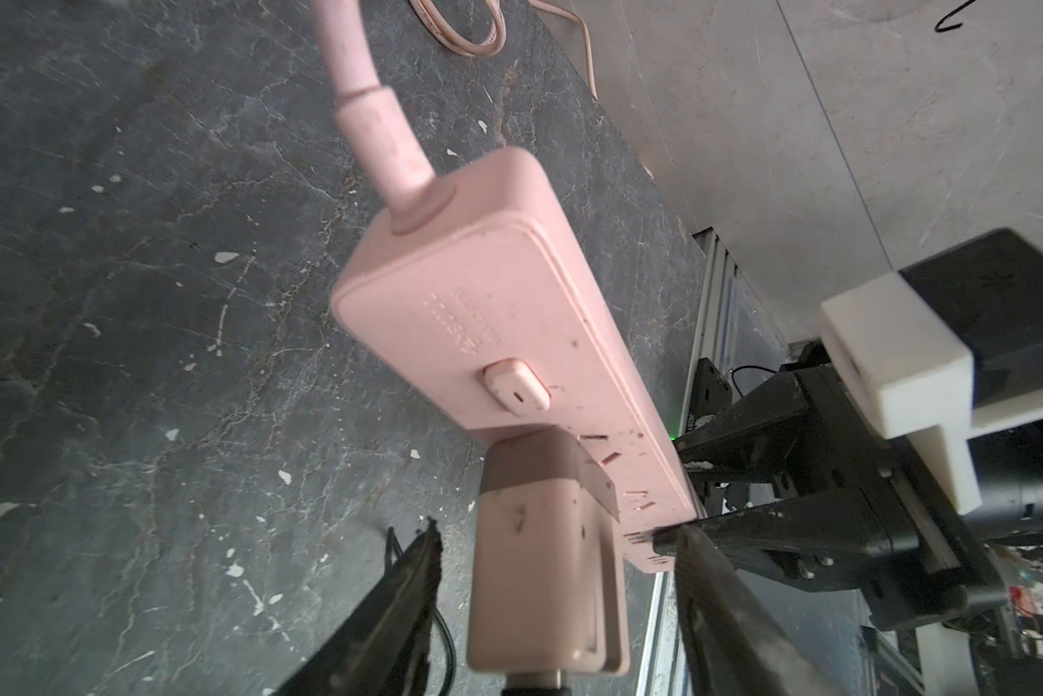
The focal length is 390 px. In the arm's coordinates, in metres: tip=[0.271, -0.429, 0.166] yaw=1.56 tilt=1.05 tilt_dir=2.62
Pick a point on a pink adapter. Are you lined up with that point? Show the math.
Pink adapter: at (546, 576)
Going straight down, the gripper lands at: (558, 556)
Error right in the picture ≈ -0.015 m
Error up in the picture ≈ -0.001 m
Picture right, in the arm's axes = (cos(yaw), sin(yaw)) = (cos(1.56), sin(1.56)) = (0.011, 1.000)
Picture up, in the arm's axes = (-sin(yaw), cos(yaw)) = (-1.000, 0.011)
Move = error right × picture right + error up × picture up = -0.015 × (0.011, 1.000) + (-0.001) × (-1.000, 0.011) = (0.001, -0.015) m
Goal = tip + move = (0.271, -0.429) + (0.001, -0.015) = (0.272, -0.444) m
Distance to move = √(0.001² + (-0.015)²) = 0.015 m
Lined up (within 0.02 m)? 0.015 < 0.02, so yes
